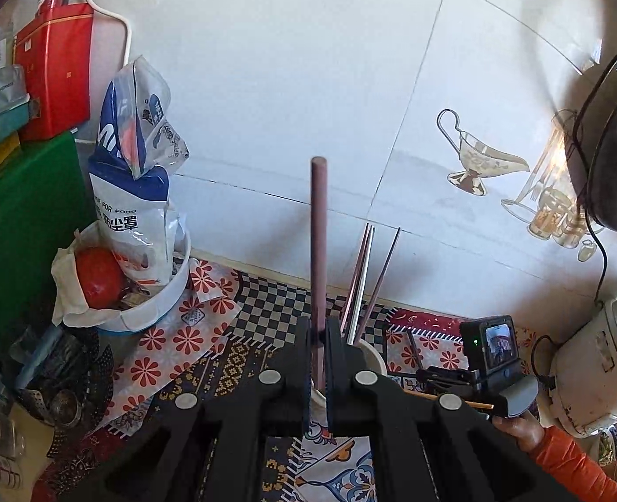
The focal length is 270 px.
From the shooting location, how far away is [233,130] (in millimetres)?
275

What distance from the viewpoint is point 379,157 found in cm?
26.9

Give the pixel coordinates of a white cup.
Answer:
(374, 356)

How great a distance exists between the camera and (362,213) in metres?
0.318

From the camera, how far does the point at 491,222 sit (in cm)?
28.5

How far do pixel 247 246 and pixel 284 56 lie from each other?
0.257 metres

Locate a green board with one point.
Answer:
(6, 237)

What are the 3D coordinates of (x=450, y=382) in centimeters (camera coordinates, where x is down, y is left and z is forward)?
(15.0, -16.2, 25.1)

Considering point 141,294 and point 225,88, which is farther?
point 141,294

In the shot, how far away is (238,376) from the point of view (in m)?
0.317

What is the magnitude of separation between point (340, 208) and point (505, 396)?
0.277 m

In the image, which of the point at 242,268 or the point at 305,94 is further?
the point at 242,268

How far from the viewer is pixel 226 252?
399mm

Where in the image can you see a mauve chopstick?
(319, 237)

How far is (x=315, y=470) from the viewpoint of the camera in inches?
9.49

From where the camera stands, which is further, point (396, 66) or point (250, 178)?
point (250, 178)

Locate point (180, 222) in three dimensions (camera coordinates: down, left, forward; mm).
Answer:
(-38, 170, 330)

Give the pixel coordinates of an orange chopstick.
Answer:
[472,404]

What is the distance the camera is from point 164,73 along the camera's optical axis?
0.758 ft

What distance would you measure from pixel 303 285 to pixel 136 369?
26.5 cm

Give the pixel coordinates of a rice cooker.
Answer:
[613,365]

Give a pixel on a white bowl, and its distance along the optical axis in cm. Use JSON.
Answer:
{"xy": [160, 299], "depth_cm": 27.3}

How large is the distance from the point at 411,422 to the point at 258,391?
4.4 cm
